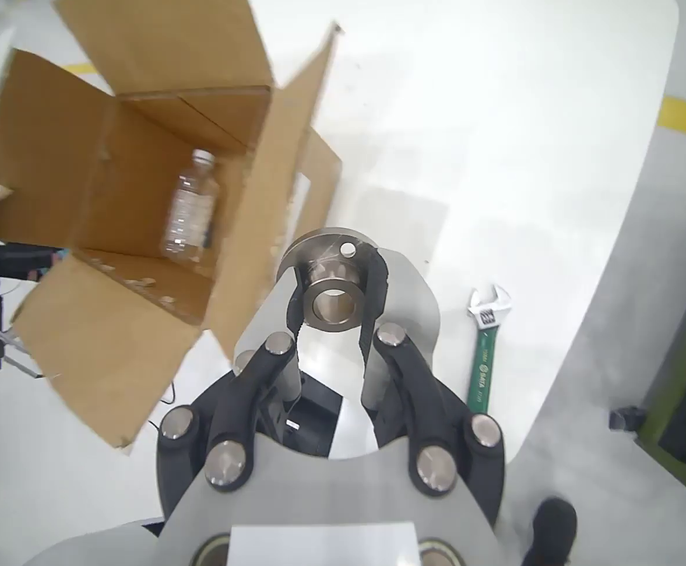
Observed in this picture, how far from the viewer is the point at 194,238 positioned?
44.8 centimetres

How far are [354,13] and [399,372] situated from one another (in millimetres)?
535

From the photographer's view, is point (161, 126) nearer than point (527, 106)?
No

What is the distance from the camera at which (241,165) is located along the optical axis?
45.9 cm

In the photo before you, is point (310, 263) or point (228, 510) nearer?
point (228, 510)

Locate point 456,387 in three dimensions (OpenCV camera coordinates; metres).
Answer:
(0.128, 0.122, 0.323)

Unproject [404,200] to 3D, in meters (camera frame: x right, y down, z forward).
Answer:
(0.075, -0.103, 0.356)

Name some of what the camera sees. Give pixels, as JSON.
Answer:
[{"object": "metal ring", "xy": [325, 255]}]

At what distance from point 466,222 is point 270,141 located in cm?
23.4

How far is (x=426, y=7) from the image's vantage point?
352mm

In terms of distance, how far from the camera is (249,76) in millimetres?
245

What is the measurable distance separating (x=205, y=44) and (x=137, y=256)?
1.164 feet

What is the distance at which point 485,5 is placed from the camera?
322 mm

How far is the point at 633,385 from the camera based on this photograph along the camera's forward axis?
0.722m

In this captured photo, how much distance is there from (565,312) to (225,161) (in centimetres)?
53.3

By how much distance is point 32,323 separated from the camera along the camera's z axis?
314 mm

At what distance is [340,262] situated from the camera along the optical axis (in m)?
0.124
